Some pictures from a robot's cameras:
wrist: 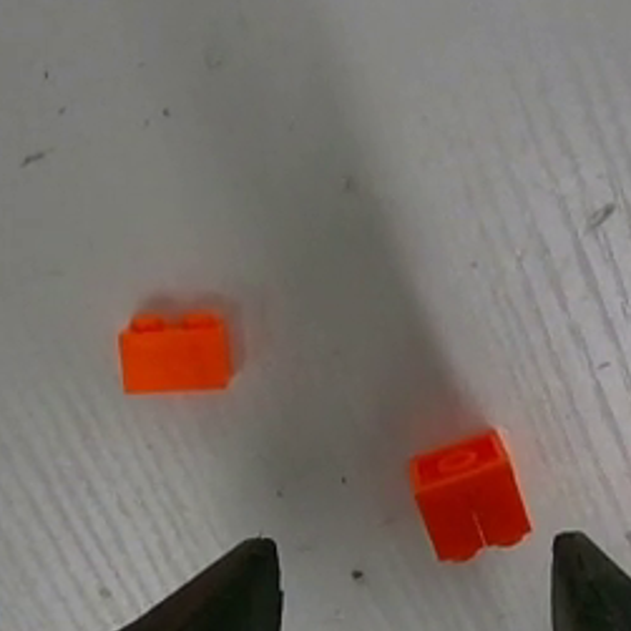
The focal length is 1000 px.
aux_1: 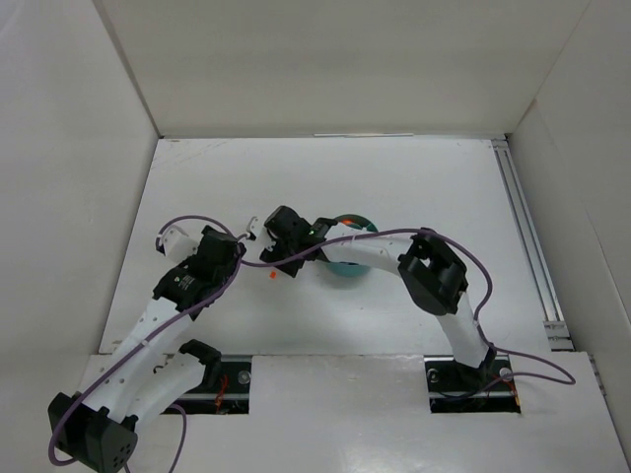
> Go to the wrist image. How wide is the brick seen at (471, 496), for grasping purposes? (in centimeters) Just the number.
1.5
